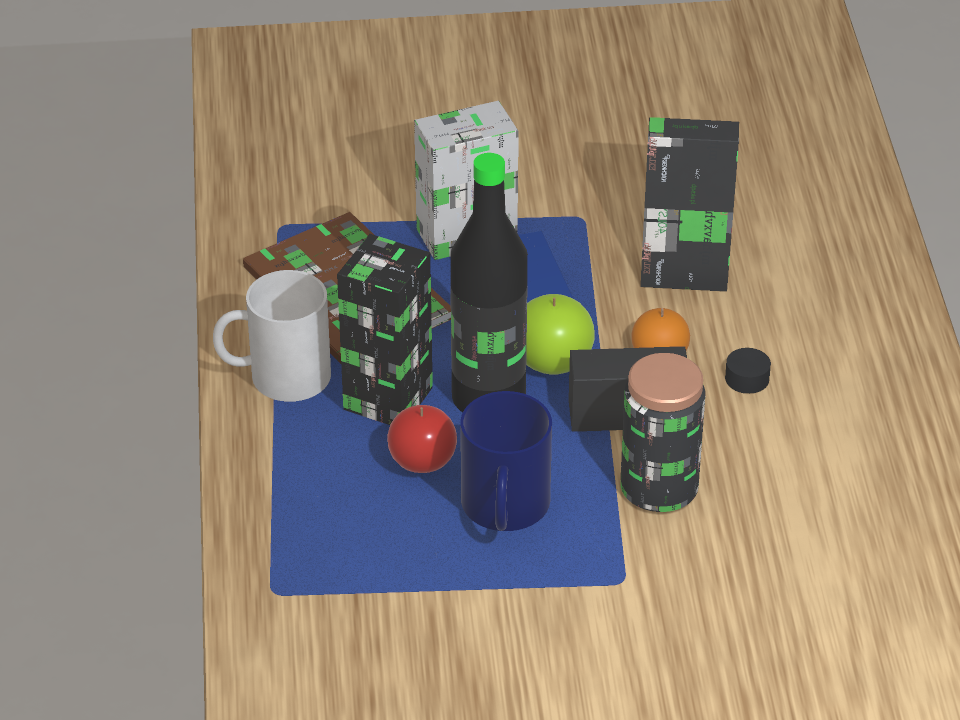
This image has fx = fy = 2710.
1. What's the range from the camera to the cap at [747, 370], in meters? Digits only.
2.77
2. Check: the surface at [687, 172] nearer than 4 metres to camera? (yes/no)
Yes.
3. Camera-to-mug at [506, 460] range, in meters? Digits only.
2.57
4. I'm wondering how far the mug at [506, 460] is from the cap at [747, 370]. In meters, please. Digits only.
0.33
